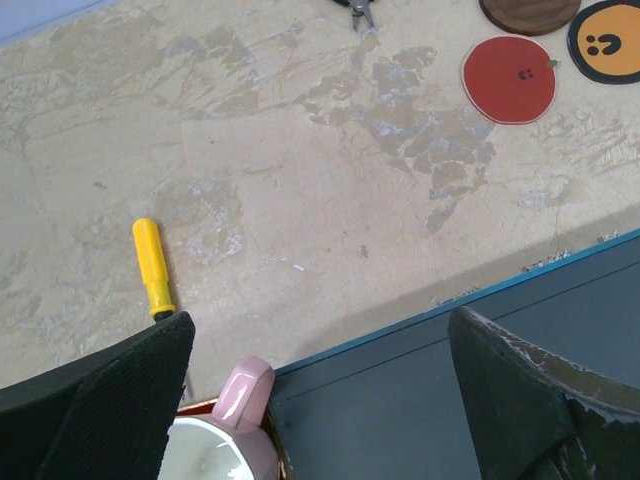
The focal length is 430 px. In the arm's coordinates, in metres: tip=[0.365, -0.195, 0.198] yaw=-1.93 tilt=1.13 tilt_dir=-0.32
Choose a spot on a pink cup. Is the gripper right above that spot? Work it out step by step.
Pink cup: at (200, 455)
Going straight down, the gripper lands at: (352, 345)
Offset right in the picture ≈ -0.082 m
Offset up in the picture ≈ -0.061 m
Picture right, in the arm's axes = (cos(yaw), sin(yaw)) = (cos(-1.93), sin(-1.93)) = (-0.352, -0.936)
Picture up, in the arm's axes = (-sin(yaw), cos(yaw)) = (0.936, -0.352)
Move = offset right · picture right + offset up · picture up = -0.082 · (-0.352, -0.936) + (-0.061) · (0.936, -0.352) = (-0.028, 0.098) m
Goal = tip + move = (0.365, -0.195) + (-0.028, 0.098) = (0.337, -0.097) m
Distance to move = √((-0.028)² + 0.098²) = 0.102 m
Lined up (within 0.02 m)? 0.102 ≥ 0.02, so no
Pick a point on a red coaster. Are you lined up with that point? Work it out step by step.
Red coaster: at (506, 70)
Going straight down, the gripper lands at: (352, 345)
Offset right in the picture ≈ 0.133 m
Offset up in the picture ≈ 0.235 m
Picture right, in the arm's axes = (cos(yaw), sin(yaw)) = (cos(-1.93), sin(-1.93)) = (-0.352, -0.936)
Picture up, in the arm's axes = (-sin(yaw), cos(yaw)) = (0.936, -0.352)
Move = offset right · picture right + offset up · picture up = 0.133 · (-0.352, -0.936) + 0.235 · (0.936, -0.352) = (0.173, -0.207) m
Goal = tip + move = (0.365, -0.195) + (0.173, -0.207) = (0.538, -0.402) m
Distance to move = √(0.173² + (-0.207)²) = 0.270 m
Lined up (within 0.02 m)? 0.270 ≥ 0.02, so no
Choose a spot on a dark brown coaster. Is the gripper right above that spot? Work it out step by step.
Dark brown coaster: at (535, 24)
Going straight down, the gripper lands at: (352, 345)
Offset right in the picture ≈ 0.161 m
Offset up in the picture ≈ 0.277 m
Picture right, in the arm's axes = (cos(yaw), sin(yaw)) = (cos(-1.93), sin(-1.93)) = (-0.352, -0.936)
Picture up, in the arm's axes = (-sin(yaw), cos(yaw)) = (0.936, -0.352)
Move = offset right · picture right + offset up · picture up = 0.161 · (-0.352, -0.936) + 0.277 · (0.936, -0.352) = (0.203, -0.248) m
Goal = tip + move = (0.365, -0.195) + (0.203, -0.248) = (0.568, -0.443) m
Distance to move = √(0.203² + (-0.248)²) = 0.320 m
Lined up (within 0.02 m)? 0.320 ≥ 0.02, so no
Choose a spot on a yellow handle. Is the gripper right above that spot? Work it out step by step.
Yellow handle: at (147, 235)
Going straight down, the gripper lands at: (352, 345)
Offset right in the picture ≈ -0.166 m
Offset up in the picture ≈ 0.088 m
Picture right, in the arm's axes = (cos(yaw), sin(yaw)) = (cos(-1.93), sin(-1.93)) = (-0.352, -0.936)
Picture up, in the arm's axes = (-sin(yaw), cos(yaw)) = (0.936, -0.352)
Move = offset right · picture right + offset up · picture up = -0.166 · (-0.352, -0.936) + 0.088 · (0.936, -0.352) = (0.141, 0.124) m
Goal = tip + move = (0.365, -0.195) + (0.141, 0.124) = (0.506, -0.071) m
Distance to move = √(0.141² + 0.124²) = 0.188 m
Lined up (within 0.02 m)? 0.188 ≥ 0.02, so no
